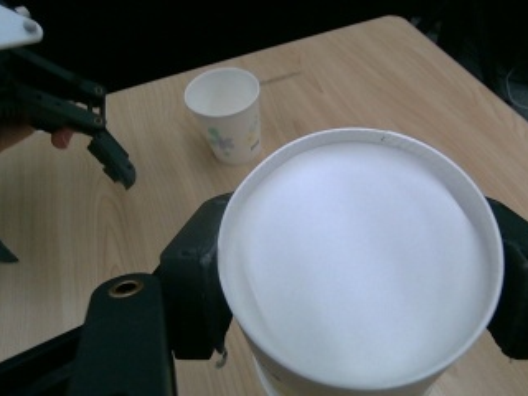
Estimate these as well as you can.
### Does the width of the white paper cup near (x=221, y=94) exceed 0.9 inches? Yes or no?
yes

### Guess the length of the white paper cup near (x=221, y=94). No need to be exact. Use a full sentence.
Judging from the image, the white paper cup near (x=221, y=94) is about 4 inches long.

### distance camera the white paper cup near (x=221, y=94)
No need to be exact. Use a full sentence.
Measured from the camera, the white paper cup near (x=221, y=94) is 15 inches away.

